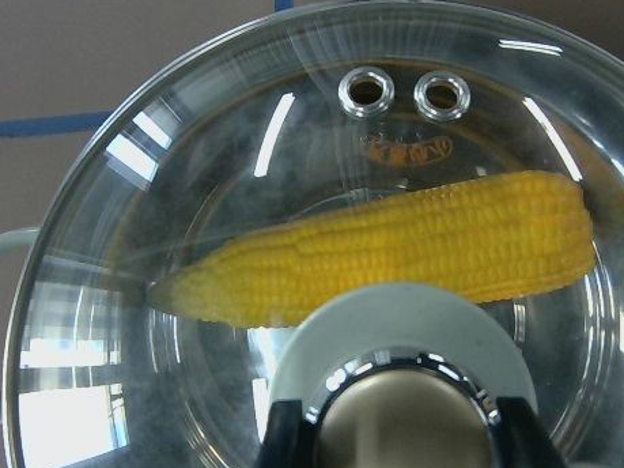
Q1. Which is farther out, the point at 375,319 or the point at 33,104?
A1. The point at 33,104.

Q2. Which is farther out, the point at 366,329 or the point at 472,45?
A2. The point at 472,45.

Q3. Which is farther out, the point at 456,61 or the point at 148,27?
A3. The point at 148,27.

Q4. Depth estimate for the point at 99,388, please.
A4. 23.1 cm.

